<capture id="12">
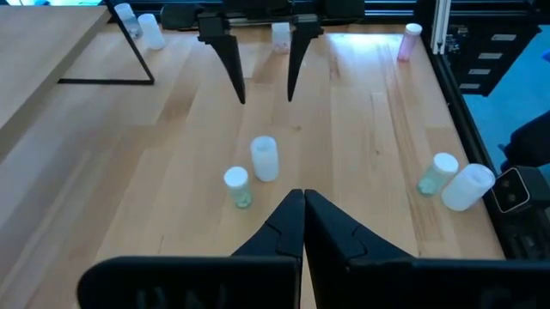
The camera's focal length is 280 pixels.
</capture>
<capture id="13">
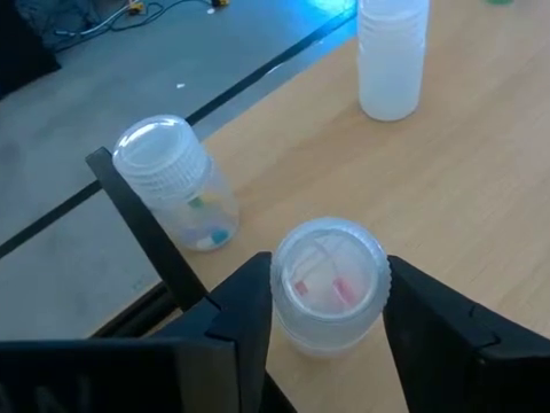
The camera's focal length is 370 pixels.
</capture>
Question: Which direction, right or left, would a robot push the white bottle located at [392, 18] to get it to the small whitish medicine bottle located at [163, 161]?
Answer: left

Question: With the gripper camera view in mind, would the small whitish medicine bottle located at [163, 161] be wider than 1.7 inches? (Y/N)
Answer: N

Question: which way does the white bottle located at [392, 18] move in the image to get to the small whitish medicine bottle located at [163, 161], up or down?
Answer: down

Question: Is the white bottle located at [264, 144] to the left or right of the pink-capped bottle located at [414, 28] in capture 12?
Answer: left

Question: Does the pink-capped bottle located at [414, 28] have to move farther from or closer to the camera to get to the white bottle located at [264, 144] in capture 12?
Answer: closer

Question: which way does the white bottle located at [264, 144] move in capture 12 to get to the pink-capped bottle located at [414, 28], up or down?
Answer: up

